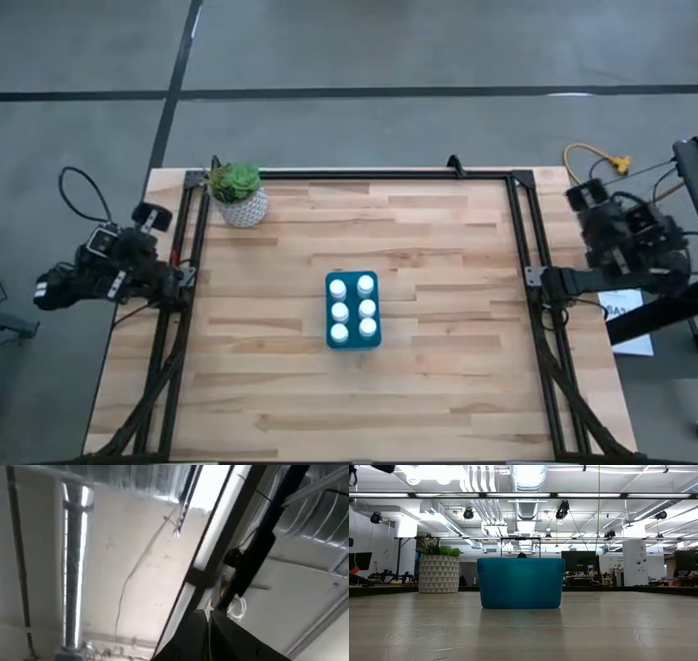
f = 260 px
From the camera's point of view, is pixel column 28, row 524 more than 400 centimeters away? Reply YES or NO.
NO
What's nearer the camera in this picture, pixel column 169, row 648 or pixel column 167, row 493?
pixel column 169, row 648
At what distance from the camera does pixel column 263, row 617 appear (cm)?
273 centimeters
